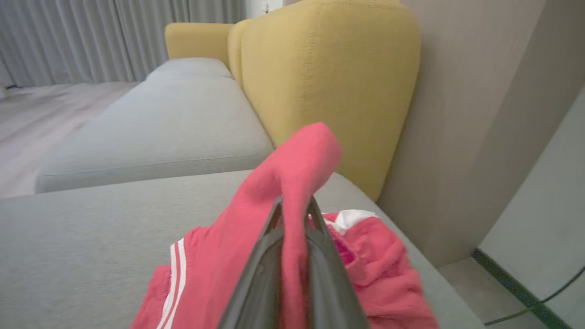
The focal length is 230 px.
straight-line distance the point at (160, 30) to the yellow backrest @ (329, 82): 3357 mm
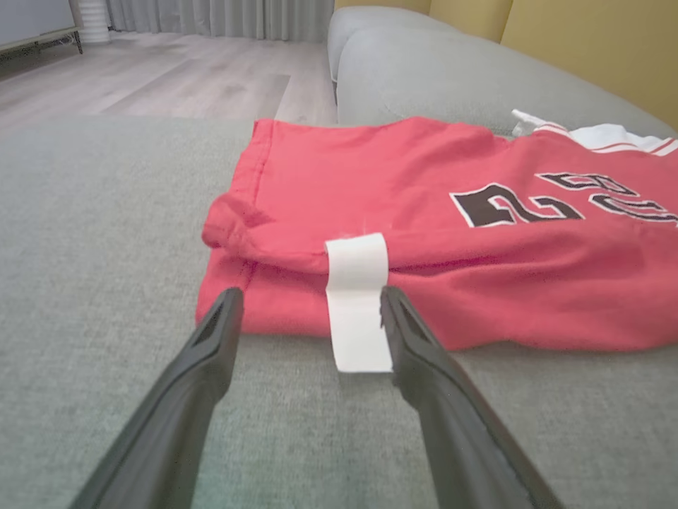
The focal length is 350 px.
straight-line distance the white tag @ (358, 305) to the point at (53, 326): 128 mm
